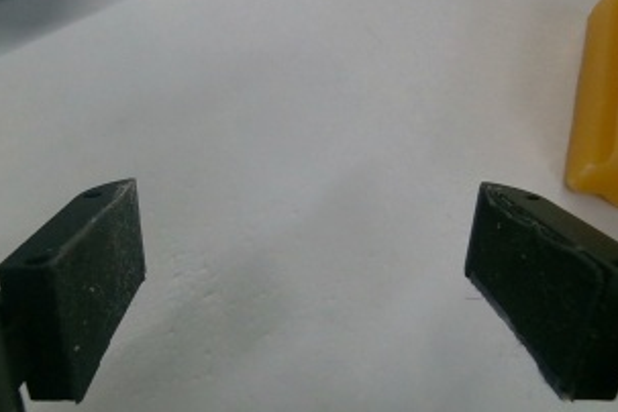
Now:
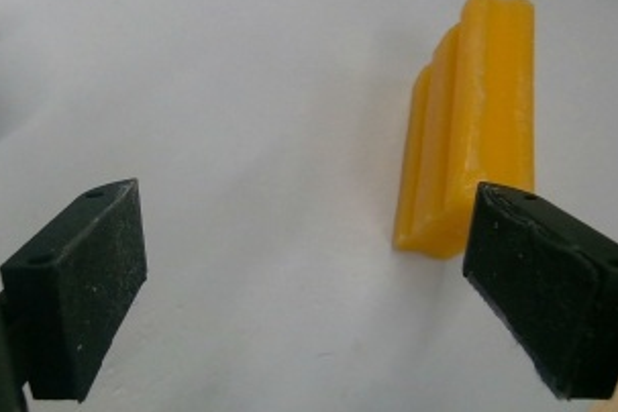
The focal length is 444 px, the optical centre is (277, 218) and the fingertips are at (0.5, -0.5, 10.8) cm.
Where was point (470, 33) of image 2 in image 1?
out of view
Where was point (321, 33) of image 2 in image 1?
out of view
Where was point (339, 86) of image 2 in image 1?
[498, 6]
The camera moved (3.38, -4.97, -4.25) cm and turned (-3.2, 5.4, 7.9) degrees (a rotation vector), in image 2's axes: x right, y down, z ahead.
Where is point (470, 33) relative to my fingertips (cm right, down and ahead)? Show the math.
Match in image 1: out of view, so can't triangulate
Depth by eye ≈ 18.8 cm
Right of the camera = (x − centre x) × depth / focal length = (470 − 277) × 18.8 / 444 = 8.2 cm
Down from the camera = (y − centre y) × depth / focal length = (33 − 218) × 18.8 / 444 = -7.8 cm
Offset = (right, down, depth) − fingertips = (8.2, -7.8, 18.8) − (0.5, -0.5, 10.8) = (7.7, -7.3, 8.0) cm
Would closing now pinch that exact spot? no
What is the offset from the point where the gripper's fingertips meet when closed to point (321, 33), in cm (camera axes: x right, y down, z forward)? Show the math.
Match in image 1: out of view, so can't triangulate
Depth by eye ≈ 26.4 cm
Right of the camera = (x − centre x) × depth / focal length = (321 − 277) × 26.4 / 444 = 2.6 cm
Down from the camera = (y − centre y) × depth / focal length = (33 − 218) × 26.4 / 444 = -11.0 cm
Offset = (right, down, depth) − fingertips = (2.6, -11.0, 26.4) − (0.5, -0.5, 10.8) = (2.1, -10.5, 15.6) cm
Would closing now pinch that exact spot? no
